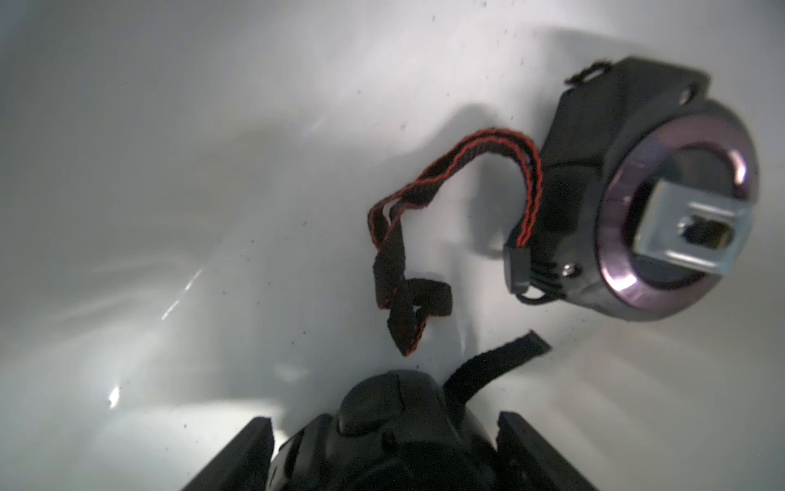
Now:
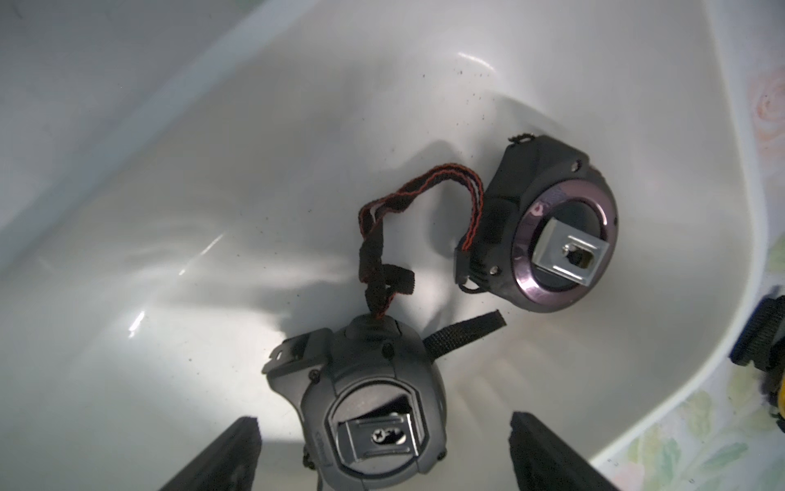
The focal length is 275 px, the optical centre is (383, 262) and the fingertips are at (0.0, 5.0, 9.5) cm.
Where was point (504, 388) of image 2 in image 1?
[592, 425]
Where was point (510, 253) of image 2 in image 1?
[595, 242]
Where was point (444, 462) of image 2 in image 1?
out of view
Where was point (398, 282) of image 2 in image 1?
[430, 301]
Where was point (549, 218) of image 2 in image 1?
[655, 181]
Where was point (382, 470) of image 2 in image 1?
out of view
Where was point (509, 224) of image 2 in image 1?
[587, 199]
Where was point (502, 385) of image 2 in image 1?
[589, 421]
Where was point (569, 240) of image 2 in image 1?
[689, 210]
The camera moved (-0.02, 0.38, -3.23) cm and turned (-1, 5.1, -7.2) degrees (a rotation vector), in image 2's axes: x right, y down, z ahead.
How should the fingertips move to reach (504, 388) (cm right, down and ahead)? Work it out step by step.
Match in image 1: (592, 425)
Lens distortion: small
Without the rotation = (592, 425) rotated by (1, -5.1, 7.2) degrees = (534, 431)
Shift in y = 431 − 388 = 43 px
Pixels from centre = 431 − 262 = 169 px
Depth = (focal length × move down − pixels from centre × move ahead) / shift = (275 × 0.38 − 169 × (-3.23)) / 43 = (104.5 − (-545.87)) / 43 = 650.37 / 43 = 15.1 cm
Right of the camera ≈ 6.7 cm
Down from the camera ≈ 6.4 cm
Offset = (right, down, depth) − fingertips = (6.7, 6.4, 15.1) − (0.0, 5.0, 9.5) = (6.7, 1.4, 5.6) cm
Between the fingers? no
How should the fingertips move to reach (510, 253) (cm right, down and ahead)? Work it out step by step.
Match in image 1: (595, 242)
Lens distortion: small
Without the rotation = (595, 242) rotated by (1, -5.1, 7.2) degrees = (560, 262)
Shift in x = 560 − 510 = 50 px
Pixels from centre = 560 − 383 = 177 px
Depth = (focal length × move right − pixels from centre × move ahead) / shift = (275 × (-0.02) − 177 × (-3.23)) / 50 = (-5.5 − (-571.71)) / 50 = 566.21 / 50 = 11.3 cm
Right of the camera = (x − centre x) × depth / focal length = (510 − 383) × 11.3 / 275 = 5.2 cm
Down from the camera = (y − centre y) × depth / focal length = (253 − 262) × 11.3 / 275 = -0.4 cm
Offset = (right, down, depth) − fingertips = (5.2, -0.4, 11.3) − (0.0, 5.0, 9.5) = (5.2, -5.4, 1.8) cm
Between the fingers? no
